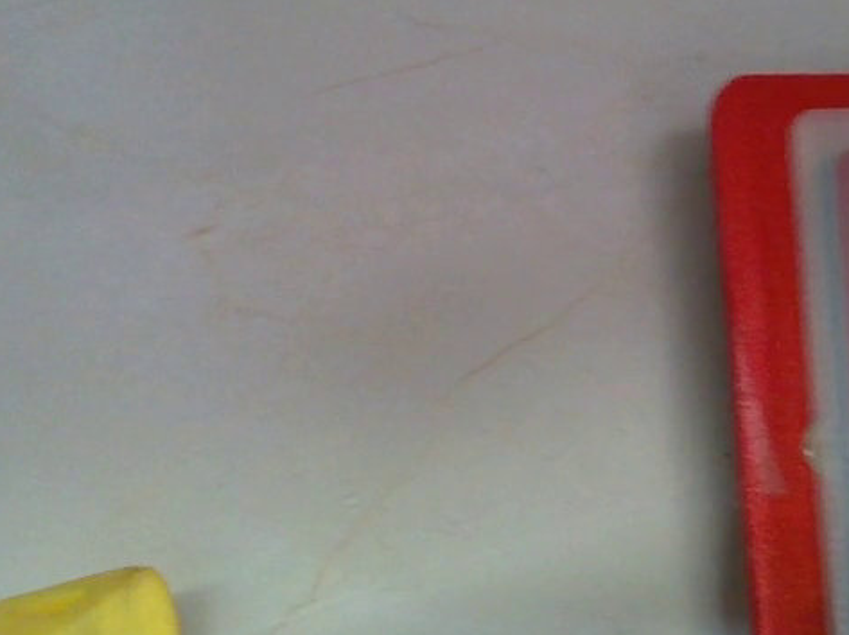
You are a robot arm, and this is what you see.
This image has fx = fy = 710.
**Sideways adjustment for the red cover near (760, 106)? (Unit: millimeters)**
35 right

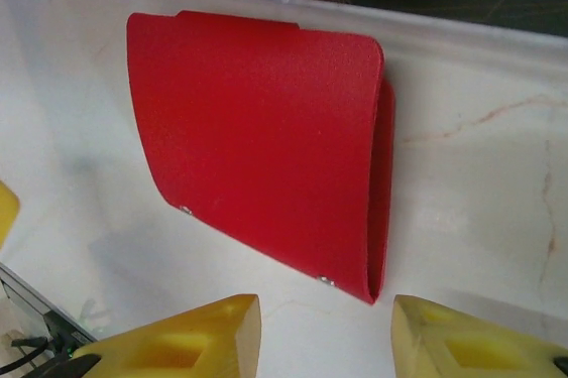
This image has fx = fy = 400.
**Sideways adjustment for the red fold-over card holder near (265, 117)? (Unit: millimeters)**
18 left

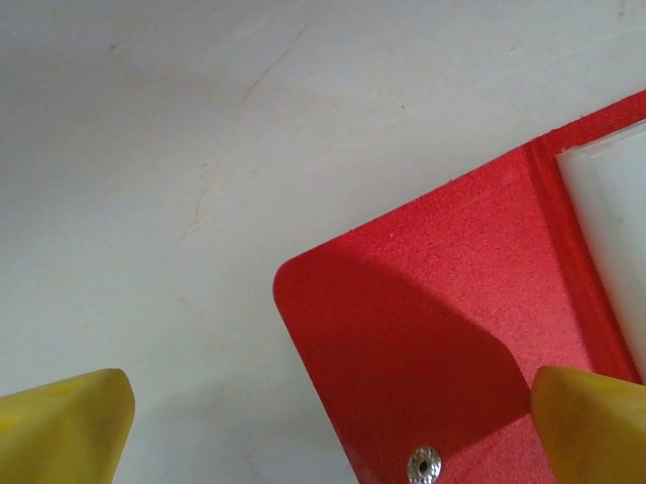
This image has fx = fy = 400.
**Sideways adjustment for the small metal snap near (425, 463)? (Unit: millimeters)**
28 right

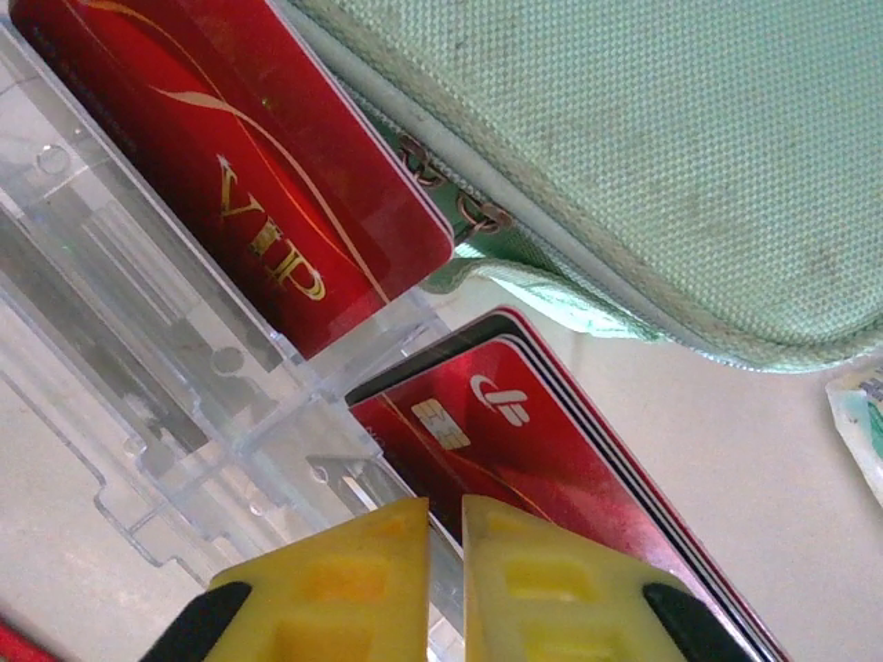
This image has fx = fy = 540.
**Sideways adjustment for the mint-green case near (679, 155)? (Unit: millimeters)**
45 right

